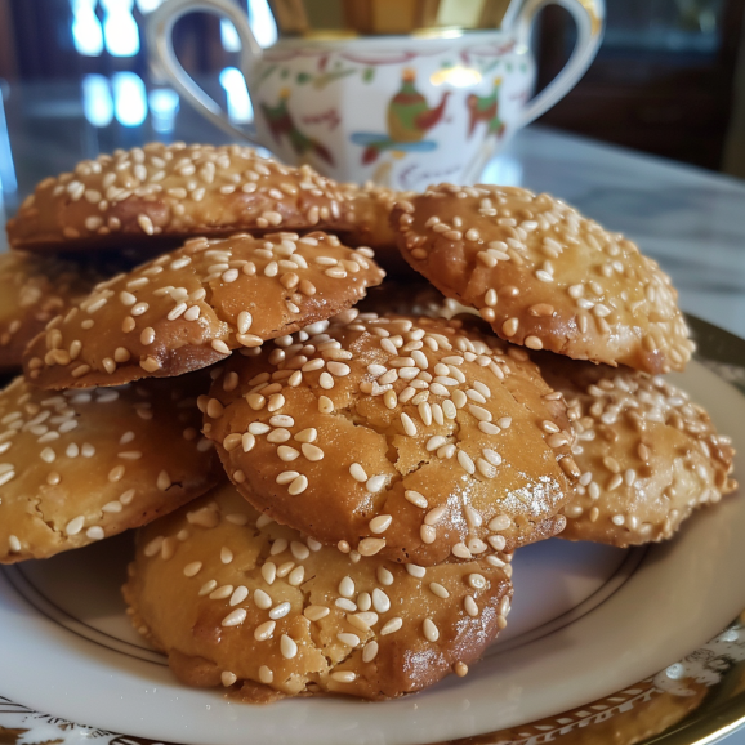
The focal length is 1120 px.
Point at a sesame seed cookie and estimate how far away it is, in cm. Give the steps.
Location: (302, 609)
Opposite edges: (128, 581), (491, 636)
Span in pixels = √((491 - 128)² + (636 - 581)²) = 367 px
Actual span ≈ 6.2 cm
Distance = focal length × actual span / span in pixels = 1120 × 6.2 / 367 = 18.9 cm
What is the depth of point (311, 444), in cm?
18.6
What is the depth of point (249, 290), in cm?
19.4
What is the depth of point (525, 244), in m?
0.21
